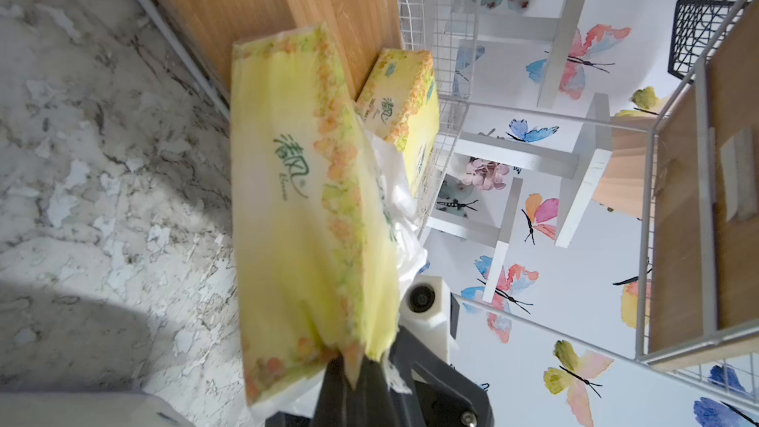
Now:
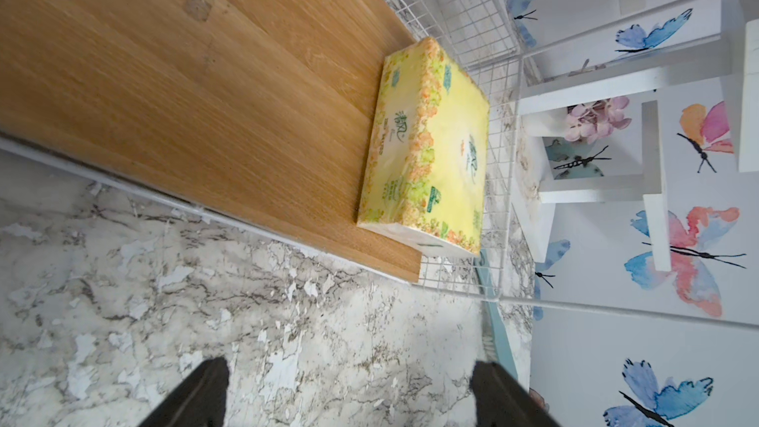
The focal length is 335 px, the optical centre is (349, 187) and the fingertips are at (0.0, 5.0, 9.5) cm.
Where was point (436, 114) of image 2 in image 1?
[416, 114]
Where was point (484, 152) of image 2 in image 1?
[425, 163]
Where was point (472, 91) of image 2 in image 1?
[436, 111]
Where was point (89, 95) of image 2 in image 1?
out of view
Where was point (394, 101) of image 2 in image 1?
[385, 88]
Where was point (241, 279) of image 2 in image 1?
[222, 178]
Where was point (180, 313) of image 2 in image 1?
[166, 184]
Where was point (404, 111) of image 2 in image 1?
[392, 100]
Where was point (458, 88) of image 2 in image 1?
[432, 103]
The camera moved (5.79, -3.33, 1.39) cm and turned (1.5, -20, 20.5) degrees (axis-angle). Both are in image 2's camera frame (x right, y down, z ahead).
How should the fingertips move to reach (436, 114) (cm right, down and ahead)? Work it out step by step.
Match in image 1: (416, 114)
Lens distortion: small
Without the rotation = (416, 114) rotated by (-1.5, 20, -20.5) degrees = (514, 71)
Disparity in x = 514 - 436 = 78 px
Pixels from centre = 514 - 349 = 165 px
Depth = (focal length * move right - pixels from centre * move ahead) / disparity = (335 * 5.79 - 165 * 1.39) / 78 = (1939.65 - 229.35) / 78 = 1710.3 / 78 = 21.9 cm
Right of the camera ≈ 5.7 cm
Down from the camera ≈ -4.5 cm
From the fingertips = (right, down, depth) - fingertips = (5.7, -4.5, 21.9) - (0.0, 5.0, 9.5) = (5.7, -9.5, 12.4) cm
Between the fingers? no
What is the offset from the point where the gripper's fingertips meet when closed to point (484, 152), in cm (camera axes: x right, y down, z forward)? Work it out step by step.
Match in image 1: (425, 163)
Lens distortion: small
Without the rotation = (425, 163) rotated by (-1.5, 20, -20.5) degrees = (547, 117)
Disparity in x = 547 - 484 = 63 px
Pixels from centre = 547 - 349 = 198 px
Depth = (focal length * move right - pixels from centre * move ahead) / disparity = (335 * 5.79 - 198 * 1.39) / 63 = (1939.65 - 275.22) / 63 = 1664.43 / 63 = 26.4 cm
Right of the camera = (x - centre x) * depth / focal length = (484 - 349) * 26.4 / 335 = 10.6 cm
Down from the camera = (y - centre y) * depth / focal length = (152 - 187) * 26.4 / 335 = -2.8 cm
From the fingertips = (right, down, depth) - fingertips = (10.6, -2.8, 26.4) - (0.0, 5.0, 9.5) = (10.6, -7.8, 16.9) cm
Between the fingers? no
